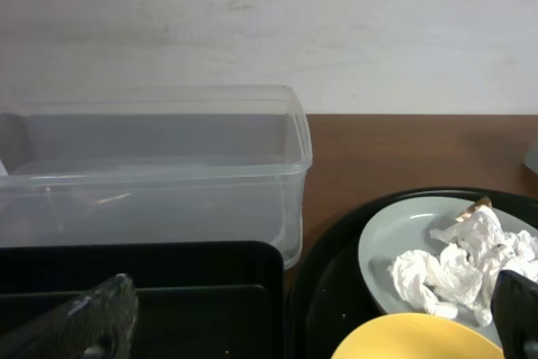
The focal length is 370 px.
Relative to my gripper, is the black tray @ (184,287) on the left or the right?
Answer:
left
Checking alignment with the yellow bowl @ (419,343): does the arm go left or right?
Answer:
right
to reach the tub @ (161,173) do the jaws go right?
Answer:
No
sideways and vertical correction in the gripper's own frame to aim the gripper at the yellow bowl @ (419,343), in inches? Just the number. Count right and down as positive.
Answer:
[2.6, 5.2]
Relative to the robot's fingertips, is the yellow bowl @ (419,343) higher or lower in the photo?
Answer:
Lower
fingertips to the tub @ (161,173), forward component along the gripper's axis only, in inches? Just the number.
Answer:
6.2
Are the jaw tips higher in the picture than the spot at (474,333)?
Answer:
Yes
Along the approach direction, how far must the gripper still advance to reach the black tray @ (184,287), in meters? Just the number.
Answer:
0.152
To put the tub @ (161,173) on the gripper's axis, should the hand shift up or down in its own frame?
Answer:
down
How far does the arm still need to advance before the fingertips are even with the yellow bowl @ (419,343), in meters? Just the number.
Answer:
0.086
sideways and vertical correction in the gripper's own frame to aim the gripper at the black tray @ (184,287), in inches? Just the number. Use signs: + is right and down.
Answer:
[-4.3, 6.0]
